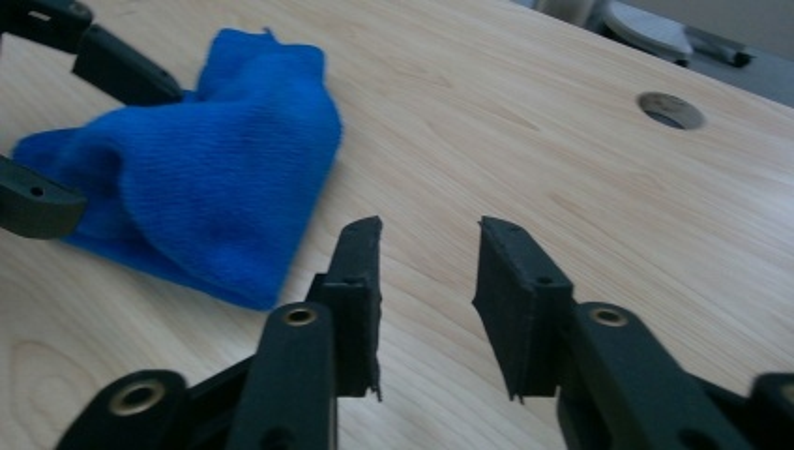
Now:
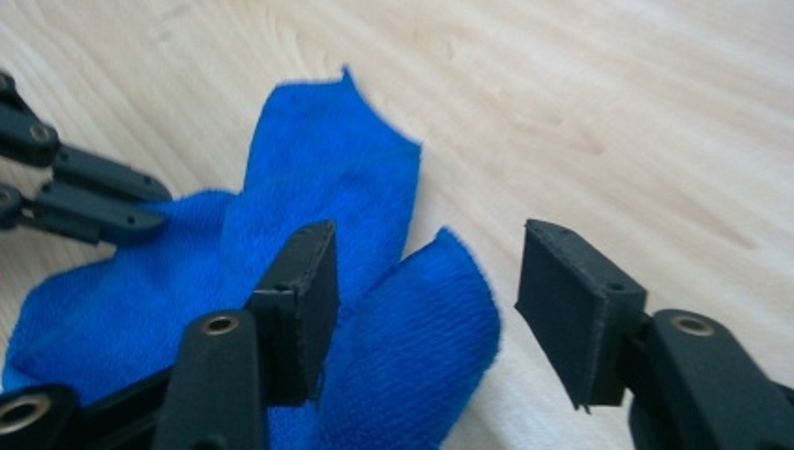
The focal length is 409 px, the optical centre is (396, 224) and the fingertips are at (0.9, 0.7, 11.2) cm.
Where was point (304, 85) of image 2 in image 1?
[239, 32]
